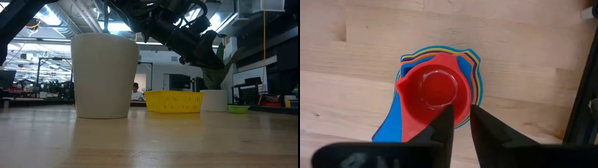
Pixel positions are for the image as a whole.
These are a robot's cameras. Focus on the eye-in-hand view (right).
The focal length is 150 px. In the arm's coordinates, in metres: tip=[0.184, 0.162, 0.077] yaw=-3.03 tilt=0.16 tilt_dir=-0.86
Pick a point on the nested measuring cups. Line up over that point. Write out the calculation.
Nested measuring cups: at (437, 95)
Going straight down, the gripper lands at: (464, 100)
Offset right in the image ≈ -0.024 m
Offset up in the image ≈ 0.001 m
Image right, in the arm's axes = (cos(yaw), sin(yaw)) = (cos(-3.03), sin(-3.03)) = (-0.994, -0.111)
Image up, in the arm's axes = (-sin(yaw), cos(yaw)) = (0.111, -0.994)
Move = offset right × image right + offset up × image up = -0.024 × (-0.994, -0.111) + 0.001 × (0.111, -0.994) = (0.024, 0.002) m
Goal = tip + move = (0.184, 0.162) + (0.024, 0.002) = (0.208, 0.164) m
Length of the move = √(0.024² + 0.002²) = 0.024 m
Already lined up (within 0.02 m)? 0.024 ≥ 0.02, so no
